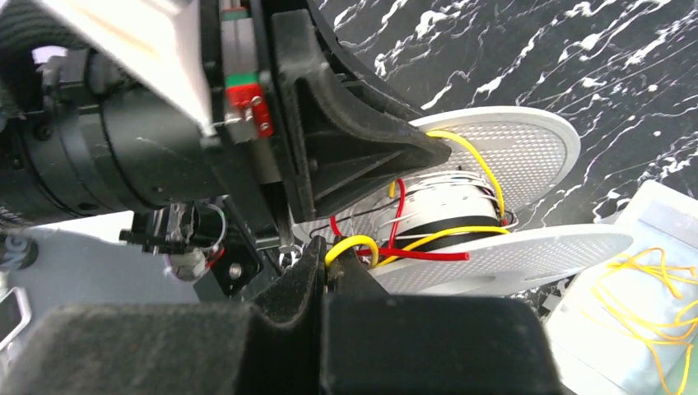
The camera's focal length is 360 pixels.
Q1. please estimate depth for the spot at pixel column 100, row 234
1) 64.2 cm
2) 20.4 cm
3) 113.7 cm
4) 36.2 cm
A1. 4) 36.2 cm

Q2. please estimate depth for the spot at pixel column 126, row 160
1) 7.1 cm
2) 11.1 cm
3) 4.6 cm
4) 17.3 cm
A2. 2) 11.1 cm

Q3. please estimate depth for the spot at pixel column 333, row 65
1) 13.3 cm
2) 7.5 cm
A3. 1) 13.3 cm

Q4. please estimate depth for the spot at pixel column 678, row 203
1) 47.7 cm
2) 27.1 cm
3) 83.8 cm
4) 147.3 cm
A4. 2) 27.1 cm

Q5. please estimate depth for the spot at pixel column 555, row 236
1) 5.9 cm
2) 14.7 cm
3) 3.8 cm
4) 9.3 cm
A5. 2) 14.7 cm

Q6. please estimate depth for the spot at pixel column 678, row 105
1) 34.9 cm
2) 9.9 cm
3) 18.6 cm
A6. 1) 34.9 cm

